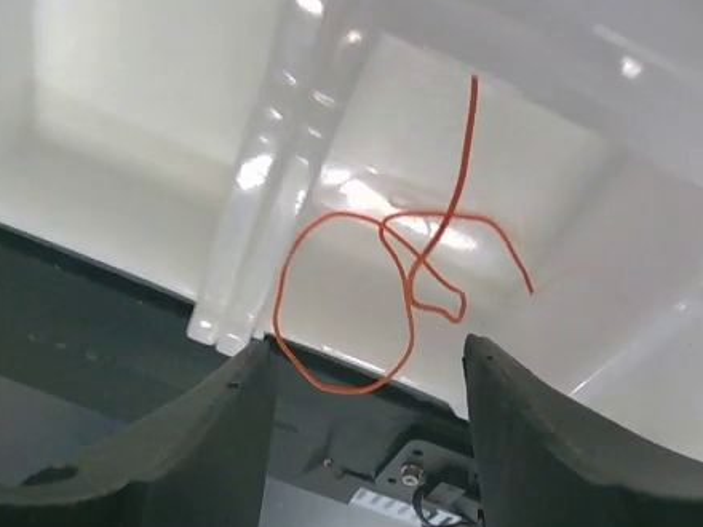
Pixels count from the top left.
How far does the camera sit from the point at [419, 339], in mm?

approximately 277 millimeters

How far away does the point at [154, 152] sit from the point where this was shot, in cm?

approximately 26.5 centimeters

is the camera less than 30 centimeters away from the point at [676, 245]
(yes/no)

yes

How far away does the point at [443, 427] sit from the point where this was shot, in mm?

approximately 359 millimeters

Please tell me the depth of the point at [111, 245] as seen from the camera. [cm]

approximately 25.5 centimeters

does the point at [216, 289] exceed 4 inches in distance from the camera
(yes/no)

yes

